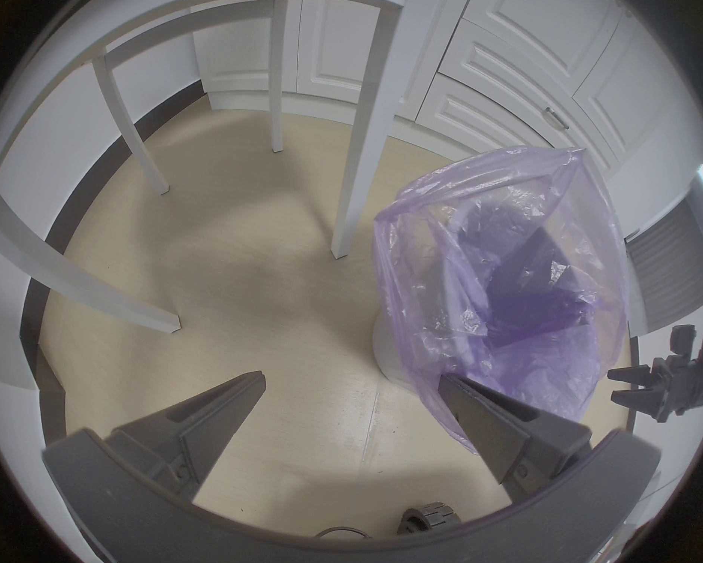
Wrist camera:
Taking depth into account, the point at (362, 275) and the point at (300, 305) are 12.5 cm apart.
As far as I can tell, the point at (300, 305) is 32.0 cm from the camera.
The camera is separated from the point at (256, 275) by 32.4 cm.
Of the point at (185, 329) and the point at (274, 129), the camera is farther from the point at (274, 129).
The point at (362, 275) lies at roughly 36.2 cm from the camera.
From the lens, the point at (231, 290) is about 30.6 cm away.
The actual distance between the point at (216, 249) and the point at (274, 129) is close to 33.2 cm.
